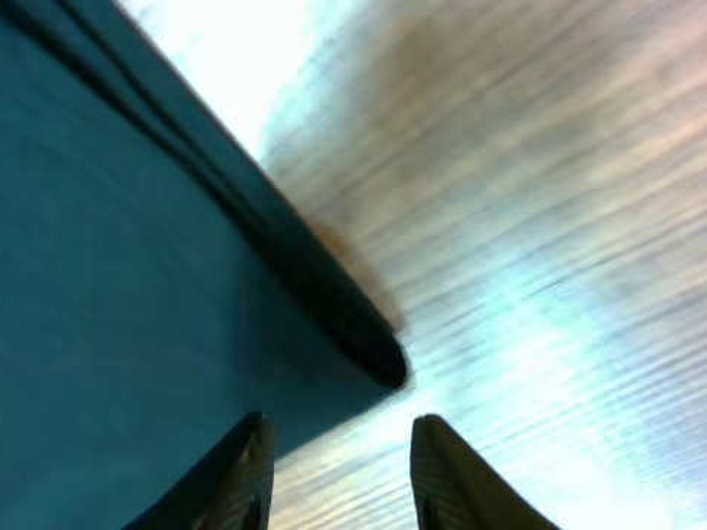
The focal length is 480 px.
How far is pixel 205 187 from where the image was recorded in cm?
12.1

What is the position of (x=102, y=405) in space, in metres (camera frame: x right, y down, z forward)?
(-0.082, 0.046, 0.152)

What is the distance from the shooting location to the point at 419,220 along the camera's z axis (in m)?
0.125

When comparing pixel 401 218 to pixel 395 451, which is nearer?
pixel 401 218

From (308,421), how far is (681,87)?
13.5 centimetres

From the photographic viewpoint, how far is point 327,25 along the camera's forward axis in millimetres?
105

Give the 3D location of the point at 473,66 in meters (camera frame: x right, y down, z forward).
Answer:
(0.027, -0.045, 0.108)

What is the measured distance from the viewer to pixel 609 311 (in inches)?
5.28

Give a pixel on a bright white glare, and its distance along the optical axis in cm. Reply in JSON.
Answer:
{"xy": [242, 43], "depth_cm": 10.7}

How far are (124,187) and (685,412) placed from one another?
0.176m

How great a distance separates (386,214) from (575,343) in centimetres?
6.8

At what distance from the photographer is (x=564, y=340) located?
0.139 metres

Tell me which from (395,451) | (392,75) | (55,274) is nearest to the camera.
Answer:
(392,75)

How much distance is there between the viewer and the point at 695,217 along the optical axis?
12.1cm

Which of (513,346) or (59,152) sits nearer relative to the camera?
(59,152)

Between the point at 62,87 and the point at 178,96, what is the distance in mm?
28

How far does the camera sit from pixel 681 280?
129 mm

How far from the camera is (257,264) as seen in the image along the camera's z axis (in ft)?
0.426
